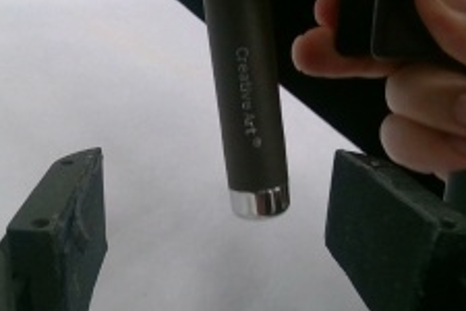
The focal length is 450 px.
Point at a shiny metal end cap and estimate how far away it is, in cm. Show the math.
Position in the image: (261, 204)
Edge pixels: (233, 207), (289, 200)
Span in pixels = √((289 - 233)² + (207 - 200)²) = 56 px
True span ≈ 1.7 cm
Distance = focal length × true span / span in pixels = 450 × 1.7 / 56 = 13.7 cm
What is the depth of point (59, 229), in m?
0.075
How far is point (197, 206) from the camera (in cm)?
23.5
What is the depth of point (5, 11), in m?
0.275
